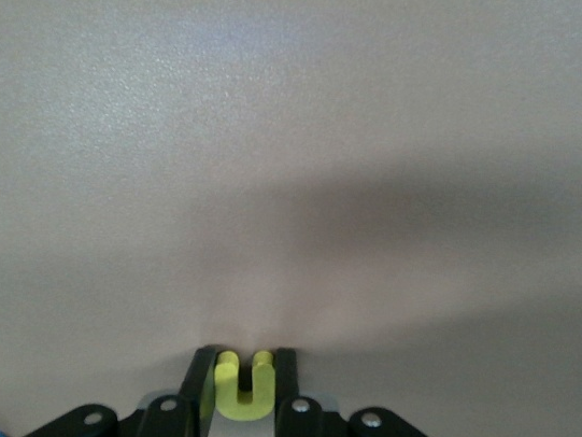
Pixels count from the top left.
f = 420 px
Tell me how far into the scene the point at <471, 259> sits, measured from the camera. Give it in meters. The point at <471, 259> sits about 0.145 m away.
how far away is the point at <253, 65> from the point at <322, 143>
Give it in meters. approx 0.035 m
How far off is the point at <337, 23> from whoever took this picture? Give it in meters. It's about 0.135 m away.
How far away from the viewer does the point at <542, 363> sit? Give it in meters. 0.150 m.
The point at <322, 143> is how far from the camera? Give it in meters. I'd estimate 0.142 m.
the depth at the point at <20, 111>? Give it in meters. Its depth is about 0.147 m.
Find out if the point at <253, 65> is farther than 0.25 m from the camera
Yes or no? no
What's the distance from my viewpoint to the point at <324, 80>? Give it in meters. Estimated at 0.139 m.
